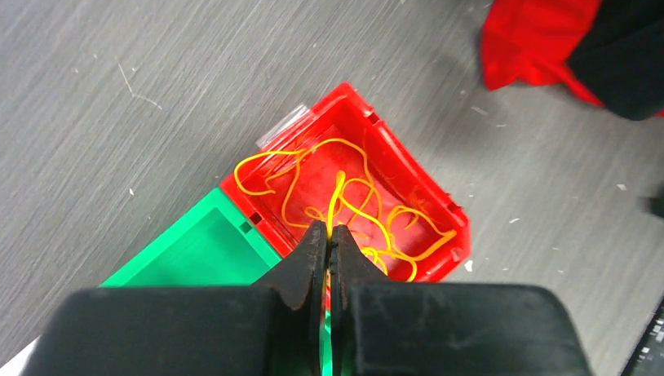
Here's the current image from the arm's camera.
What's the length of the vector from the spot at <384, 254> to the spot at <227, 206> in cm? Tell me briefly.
Roughly 15.5cm in a straight line.

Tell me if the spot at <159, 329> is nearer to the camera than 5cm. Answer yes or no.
Yes.

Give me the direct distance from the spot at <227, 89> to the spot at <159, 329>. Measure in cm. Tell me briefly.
Looks like 32.3cm.

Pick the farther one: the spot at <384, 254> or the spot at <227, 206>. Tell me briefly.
The spot at <384, 254>, I'd say.

